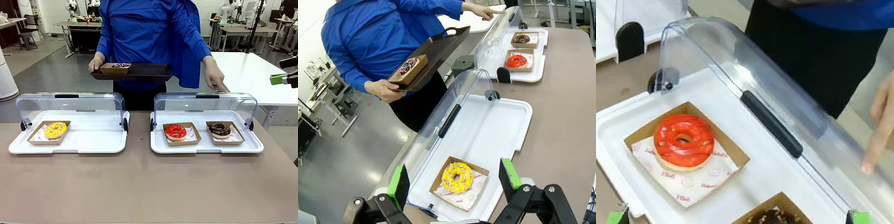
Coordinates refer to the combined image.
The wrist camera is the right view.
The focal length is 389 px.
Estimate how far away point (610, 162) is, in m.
0.531
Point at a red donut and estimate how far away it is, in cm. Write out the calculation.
Location: (683, 142)
Edge pixels: (653, 141), (714, 141)
Size in pixels = 714 - 653 = 61 px
Physical size ≈ 9.0 cm
Distance from the camera = focal length × physical size / size in pixels = 389 × 9.0 / 61 = 57.4 cm
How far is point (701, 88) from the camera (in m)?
0.664
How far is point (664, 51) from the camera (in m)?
0.543
